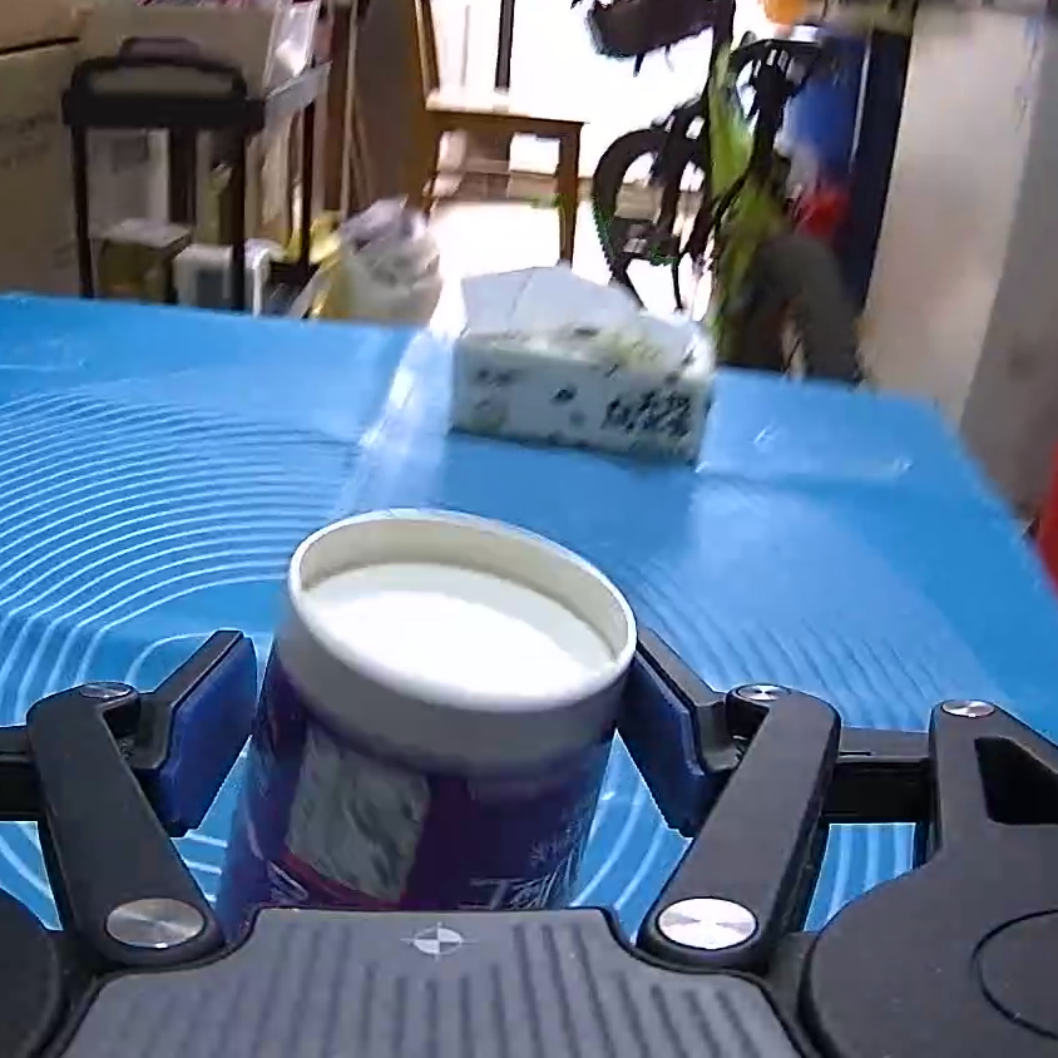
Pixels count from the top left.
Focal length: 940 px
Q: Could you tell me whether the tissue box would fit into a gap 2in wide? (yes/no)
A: No
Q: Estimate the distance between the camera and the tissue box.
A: Around 18.4in
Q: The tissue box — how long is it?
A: Around 5.2in
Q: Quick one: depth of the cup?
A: Around 5.0in
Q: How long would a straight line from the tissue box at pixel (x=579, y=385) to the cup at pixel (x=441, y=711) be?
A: Around 13.9in
